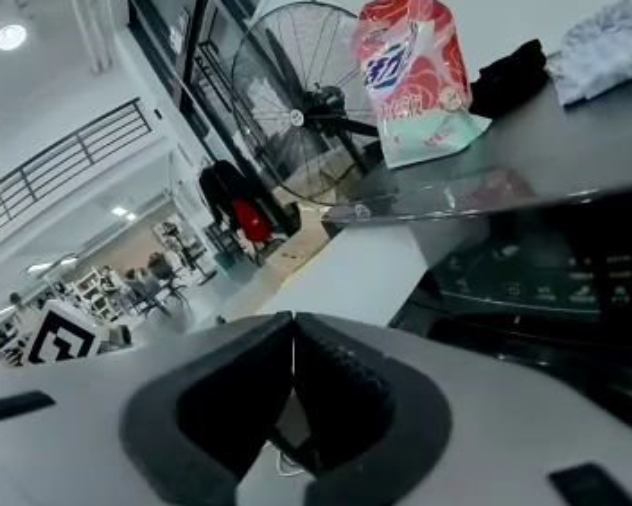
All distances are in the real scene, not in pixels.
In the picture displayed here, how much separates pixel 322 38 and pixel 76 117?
5.630m

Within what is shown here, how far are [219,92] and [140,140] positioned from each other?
2.883m

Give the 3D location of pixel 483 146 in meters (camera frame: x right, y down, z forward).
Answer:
(0.193, -0.111, 0.265)

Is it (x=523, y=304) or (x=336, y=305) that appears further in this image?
(x=336, y=305)

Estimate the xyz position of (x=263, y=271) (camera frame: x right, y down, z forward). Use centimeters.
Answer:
(-62.9, 23.6, 326.0)

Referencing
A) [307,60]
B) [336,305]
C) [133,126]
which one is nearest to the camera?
[336,305]

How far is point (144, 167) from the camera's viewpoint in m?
4.353

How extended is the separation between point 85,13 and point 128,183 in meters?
3.165

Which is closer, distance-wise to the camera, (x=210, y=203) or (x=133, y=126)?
(x=210, y=203)

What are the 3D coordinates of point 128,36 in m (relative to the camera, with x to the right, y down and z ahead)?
(-3.235, -3.519, 3.003)

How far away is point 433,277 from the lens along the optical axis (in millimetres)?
282

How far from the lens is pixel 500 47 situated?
0.568 meters

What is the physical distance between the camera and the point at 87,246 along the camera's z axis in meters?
4.286

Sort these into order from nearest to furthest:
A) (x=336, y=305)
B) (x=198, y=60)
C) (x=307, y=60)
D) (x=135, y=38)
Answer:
(x=336, y=305) → (x=307, y=60) → (x=198, y=60) → (x=135, y=38)

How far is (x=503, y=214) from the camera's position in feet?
0.570

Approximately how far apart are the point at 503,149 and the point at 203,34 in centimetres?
292.6

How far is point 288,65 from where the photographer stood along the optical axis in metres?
0.814

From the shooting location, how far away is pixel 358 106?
2.787 ft

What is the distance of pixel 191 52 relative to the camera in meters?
2.258

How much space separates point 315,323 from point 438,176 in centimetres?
25.3

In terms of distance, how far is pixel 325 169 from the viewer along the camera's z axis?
4.655ft

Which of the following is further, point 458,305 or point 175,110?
point 175,110

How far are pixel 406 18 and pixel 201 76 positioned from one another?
10.571 feet
